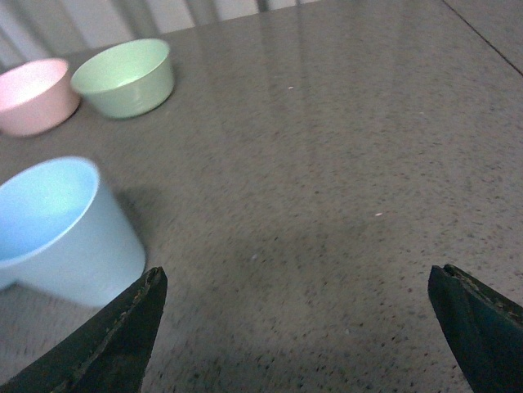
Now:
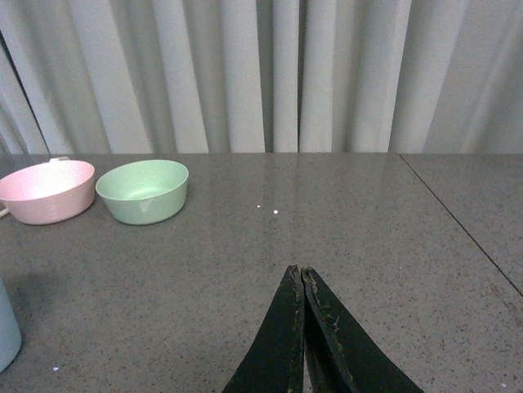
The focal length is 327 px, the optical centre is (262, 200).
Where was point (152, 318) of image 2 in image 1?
[156, 204]
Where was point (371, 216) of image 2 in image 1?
[386, 62]
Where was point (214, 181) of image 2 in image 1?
[204, 56]
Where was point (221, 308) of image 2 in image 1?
[225, 184]
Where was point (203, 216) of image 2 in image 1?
[195, 96]
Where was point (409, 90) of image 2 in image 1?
out of view
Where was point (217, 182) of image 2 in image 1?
[208, 57]
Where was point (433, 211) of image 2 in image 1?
[464, 43]
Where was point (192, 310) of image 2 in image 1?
[195, 191]
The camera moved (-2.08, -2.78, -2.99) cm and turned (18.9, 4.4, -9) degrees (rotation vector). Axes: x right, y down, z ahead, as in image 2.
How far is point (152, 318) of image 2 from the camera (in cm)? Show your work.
In image 1: (156, 204)
Lens distortion: small
Corrected for the turn = (156, 204) rotated by (-18.9, -4.4, 9) degrees = (113, 297)
Disparity in x = 113 - 152 = -39 px
Pixels from centre = 113 - 262 = -149 px
Depth = (focal length · move right - pixels from centre · move ahead) / disparity = (327 · (-2.08) - (-149) · (-2.99)) / (-39) = (-680.16 - 445.51) / (-39) = -1125.67 / (-39) = 28.9 cm
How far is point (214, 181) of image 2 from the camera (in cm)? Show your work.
In image 1: (204, 56)
Lens distortion: small
Corrected for the turn = (204, 56) rotated by (-18.9, -4.4, 9) degrees = (197, 162)
Disparity in y = 162 - 181 = -19 px
Pixels from centre = 162 - 200 = -38 px
Depth = (focal length · move down - pixels from centre · move ahead) / disparity = (327 · (-2.78) - (-38) · (-2.99)) / (-19) = (-909.06 - 113.62) / (-19) = -1022.68 / (-19) = 53.8 cm
